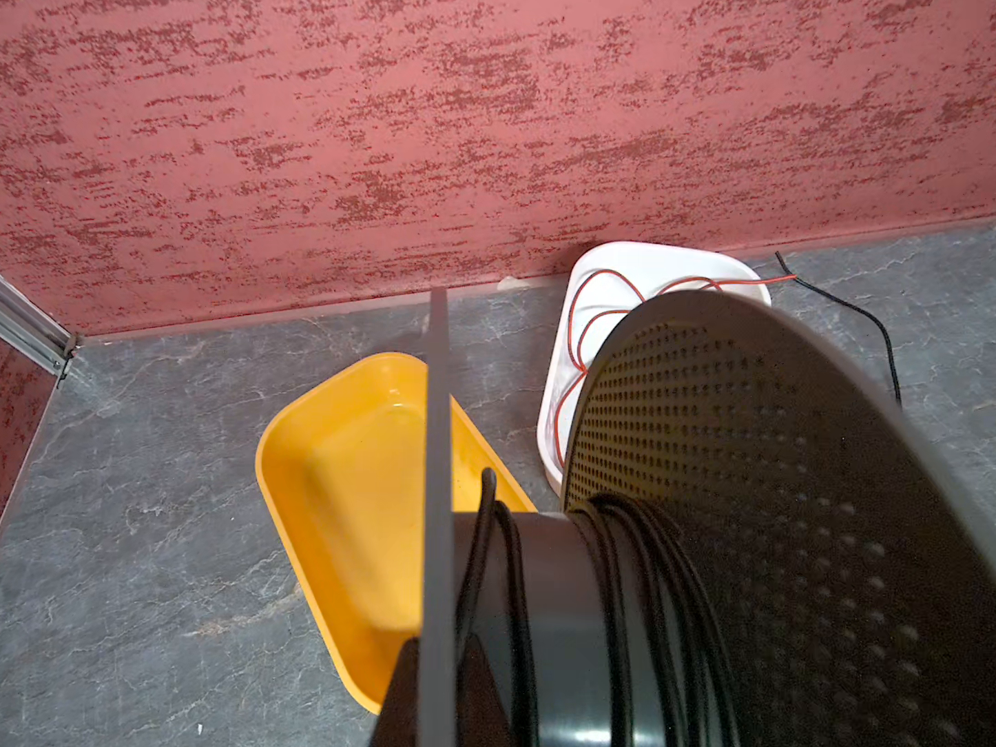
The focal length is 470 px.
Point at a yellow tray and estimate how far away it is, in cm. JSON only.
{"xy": [340, 455], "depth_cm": 44.0}
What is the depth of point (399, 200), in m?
0.449
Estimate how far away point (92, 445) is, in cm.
48.5
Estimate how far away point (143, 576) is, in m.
0.411
